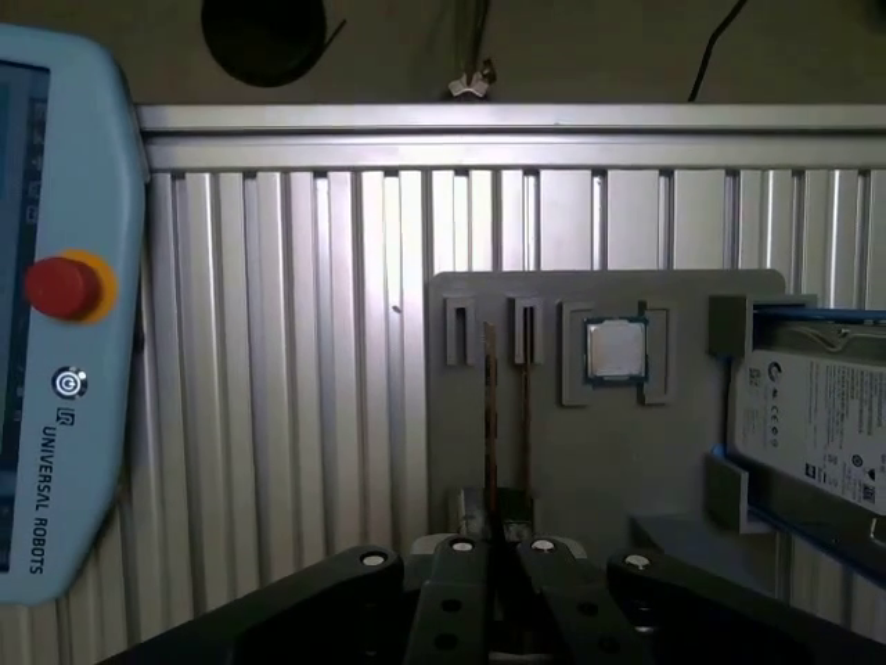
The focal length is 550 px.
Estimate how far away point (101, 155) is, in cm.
26.8
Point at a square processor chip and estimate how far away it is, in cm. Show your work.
Pixel: (615, 351)
Edge pixels: (616, 319), (616, 380)
Span in the image = 380 - 319 = 61 px
Physical span ≈ 3.4 cm
Distance = focal length * physical span / span in the image = 550 * 3.4 / 61 = 30.7 cm
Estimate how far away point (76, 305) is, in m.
0.26
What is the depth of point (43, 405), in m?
0.28
